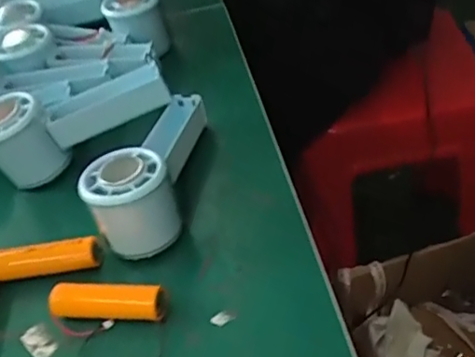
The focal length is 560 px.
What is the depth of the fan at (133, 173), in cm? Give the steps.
Edge pixels: (84, 203), (204, 105)
True span ≈ 11.9 cm
Span in the image = sqrt((204 - 84)^2 + (203 - 105)^2) = 155 px
Depth = focal length * true span / span in the image = 560 * 11.9 / 155 = 43.0 cm
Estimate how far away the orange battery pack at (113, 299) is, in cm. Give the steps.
Edge pixels: (48, 299), (165, 303)
True span ≈ 7.6 cm
Span in the image = sqrt((165 - 48)^2 + (303 - 299)^2) = 117 px
Depth = focal length * true span / span in the image = 560 * 7.6 / 117 = 36.4 cm
